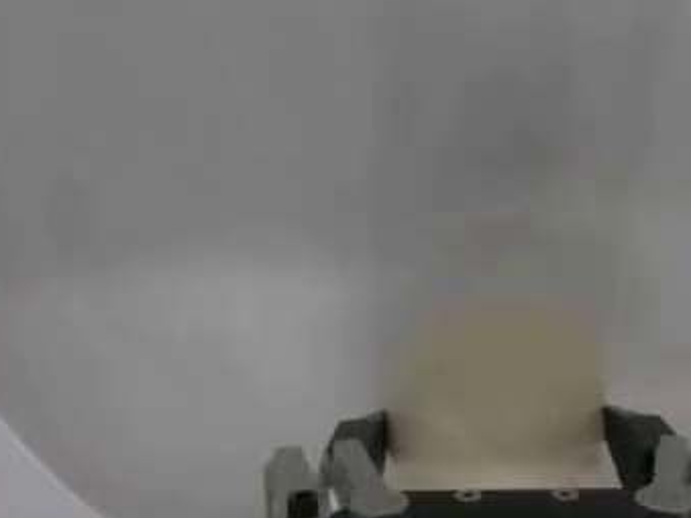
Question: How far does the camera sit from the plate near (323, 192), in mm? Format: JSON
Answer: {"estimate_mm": 221}

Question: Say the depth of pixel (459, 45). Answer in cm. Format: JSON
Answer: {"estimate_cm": 21.9}

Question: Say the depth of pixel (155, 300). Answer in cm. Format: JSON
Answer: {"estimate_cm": 21.9}

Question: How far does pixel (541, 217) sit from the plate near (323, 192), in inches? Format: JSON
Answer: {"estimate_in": 3.0}

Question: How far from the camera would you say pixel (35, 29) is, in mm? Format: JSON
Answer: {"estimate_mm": 204}

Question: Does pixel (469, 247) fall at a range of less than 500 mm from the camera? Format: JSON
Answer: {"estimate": true}

